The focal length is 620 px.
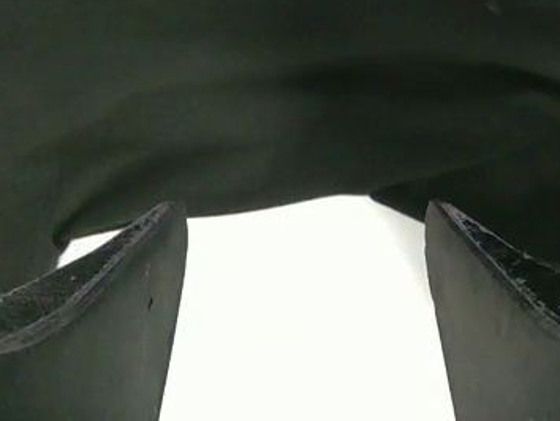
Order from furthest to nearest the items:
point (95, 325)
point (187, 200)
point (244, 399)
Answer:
point (244, 399), point (187, 200), point (95, 325)

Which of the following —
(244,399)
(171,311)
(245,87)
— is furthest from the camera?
(244,399)

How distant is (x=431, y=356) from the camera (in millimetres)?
305

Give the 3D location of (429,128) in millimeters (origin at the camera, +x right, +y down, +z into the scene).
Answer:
(53, -29, 216)

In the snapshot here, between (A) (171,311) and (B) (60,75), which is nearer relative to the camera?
(A) (171,311)

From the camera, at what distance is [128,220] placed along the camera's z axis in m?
0.33

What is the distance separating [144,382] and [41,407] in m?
0.04

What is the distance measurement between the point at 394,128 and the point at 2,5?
0.632ft

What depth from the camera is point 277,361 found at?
368 mm

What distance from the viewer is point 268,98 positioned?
256 mm

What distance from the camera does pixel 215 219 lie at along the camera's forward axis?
33.8 centimetres

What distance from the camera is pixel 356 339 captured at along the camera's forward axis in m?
0.33

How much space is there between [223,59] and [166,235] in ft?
0.45

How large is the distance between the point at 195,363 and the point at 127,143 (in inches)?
6.72

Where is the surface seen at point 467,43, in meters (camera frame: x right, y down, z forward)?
(0.060, -0.054, 0.192)

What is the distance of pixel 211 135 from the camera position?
11.04 inches

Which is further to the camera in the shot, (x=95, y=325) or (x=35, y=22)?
(x=35, y=22)

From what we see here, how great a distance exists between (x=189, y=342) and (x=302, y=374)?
0.275ft

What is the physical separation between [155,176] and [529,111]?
0.595 feet

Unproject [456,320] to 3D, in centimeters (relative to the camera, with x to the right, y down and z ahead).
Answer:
(3.3, 2.1, 11.8)

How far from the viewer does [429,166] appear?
0.22 metres

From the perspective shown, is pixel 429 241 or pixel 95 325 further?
pixel 429 241

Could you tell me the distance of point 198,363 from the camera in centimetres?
41.1
